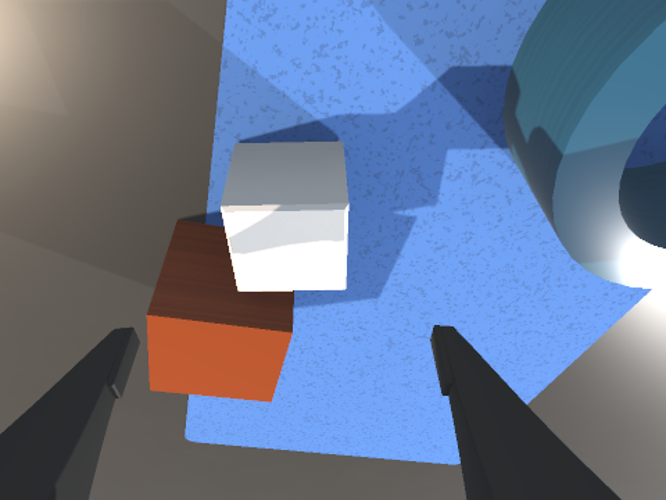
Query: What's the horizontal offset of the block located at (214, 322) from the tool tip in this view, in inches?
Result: left 1.1 inches
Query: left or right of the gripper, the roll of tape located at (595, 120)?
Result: right
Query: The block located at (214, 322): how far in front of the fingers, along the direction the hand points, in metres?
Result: around 0.019 metres
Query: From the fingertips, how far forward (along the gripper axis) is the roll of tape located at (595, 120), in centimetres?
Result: around 2.3 centimetres
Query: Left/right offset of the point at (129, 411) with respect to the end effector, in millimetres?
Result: left 118 millimetres
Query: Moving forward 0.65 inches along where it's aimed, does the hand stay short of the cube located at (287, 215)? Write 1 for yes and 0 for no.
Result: 1
